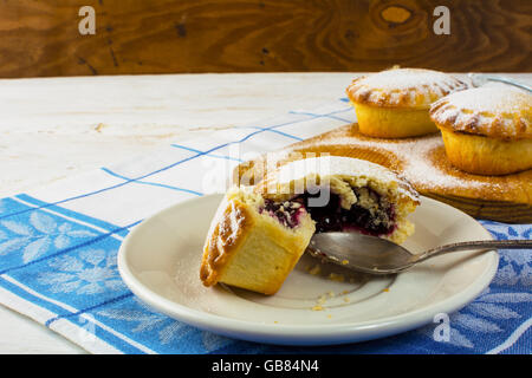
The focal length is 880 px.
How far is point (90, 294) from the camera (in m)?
0.426
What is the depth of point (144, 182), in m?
0.594
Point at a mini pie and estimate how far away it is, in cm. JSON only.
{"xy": [297, 215], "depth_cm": 42.7}
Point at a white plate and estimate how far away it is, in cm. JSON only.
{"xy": [303, 291], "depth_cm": 41.7}
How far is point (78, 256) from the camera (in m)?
0.466
